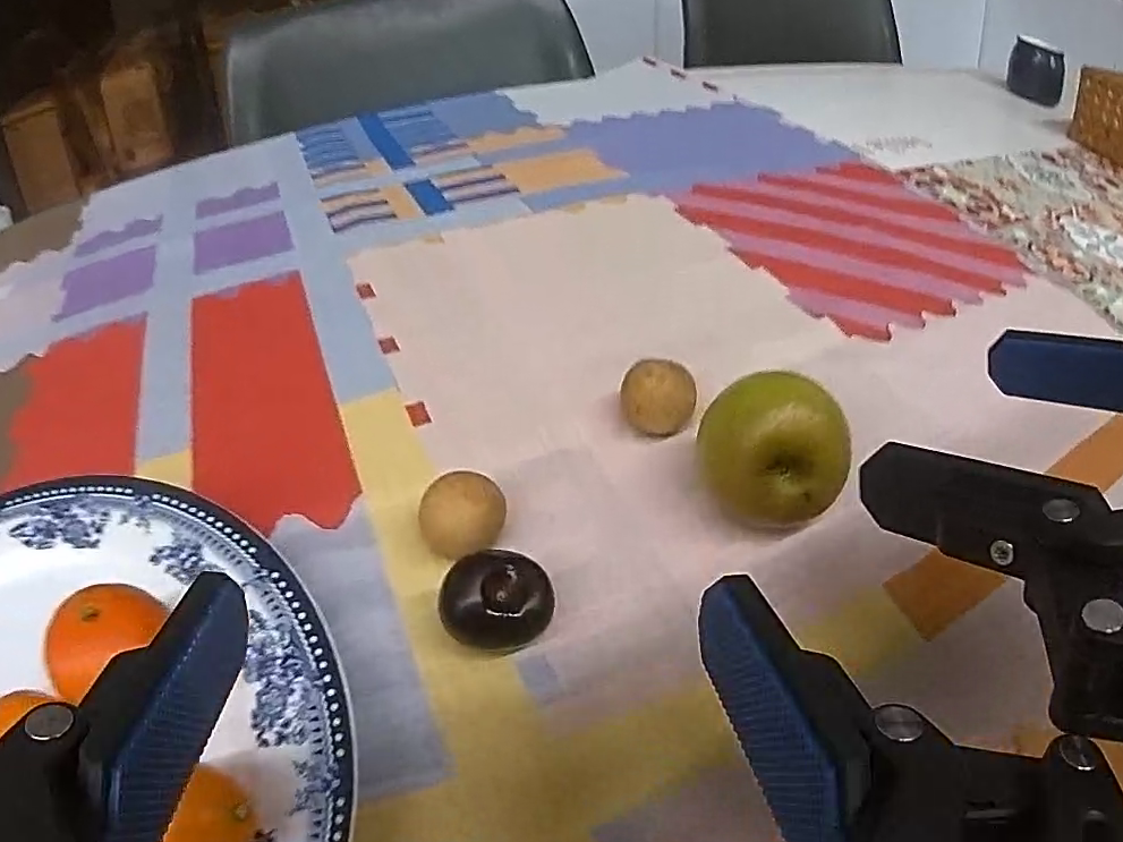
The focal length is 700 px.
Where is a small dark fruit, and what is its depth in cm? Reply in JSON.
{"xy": [495, 602], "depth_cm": 17.1}
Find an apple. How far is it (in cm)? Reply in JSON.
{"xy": [773, 443], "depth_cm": 18.4}
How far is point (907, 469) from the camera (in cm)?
11.4
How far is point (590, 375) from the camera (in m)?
0.274
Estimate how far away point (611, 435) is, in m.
0.247
